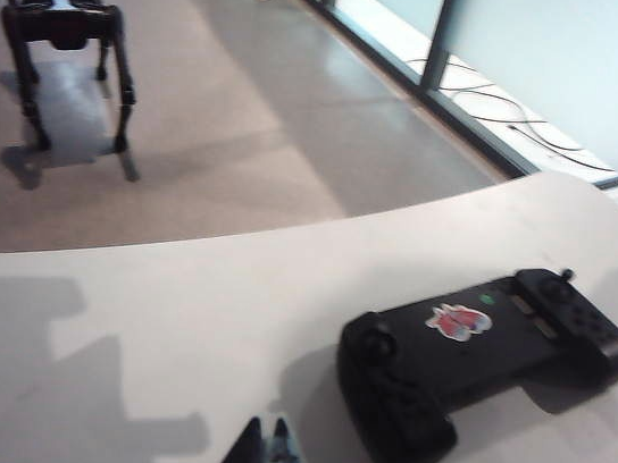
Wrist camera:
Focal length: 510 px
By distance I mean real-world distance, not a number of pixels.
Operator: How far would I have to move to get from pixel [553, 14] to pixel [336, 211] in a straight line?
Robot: around 1.0 m
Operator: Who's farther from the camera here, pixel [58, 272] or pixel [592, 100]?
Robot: pixel [592, 100]
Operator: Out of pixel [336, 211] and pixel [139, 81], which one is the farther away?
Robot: pixel [139, 81]
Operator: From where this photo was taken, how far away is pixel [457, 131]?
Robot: around 2.2 m
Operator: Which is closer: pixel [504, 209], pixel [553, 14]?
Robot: pixel [504, 209]
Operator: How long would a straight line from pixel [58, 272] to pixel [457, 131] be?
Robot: around 2.0 m
